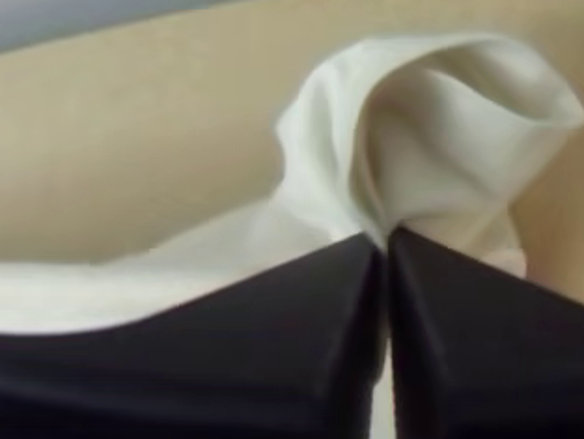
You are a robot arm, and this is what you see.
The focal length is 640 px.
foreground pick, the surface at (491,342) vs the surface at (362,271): The surface at (491,342).
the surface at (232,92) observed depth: 25.1 cm.
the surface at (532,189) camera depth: 20.2 cm.
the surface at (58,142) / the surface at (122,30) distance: 5.9 cm.
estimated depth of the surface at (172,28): 27.1 cm.
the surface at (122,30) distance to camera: 28.1 cm.
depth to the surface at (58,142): 27.7 cm.
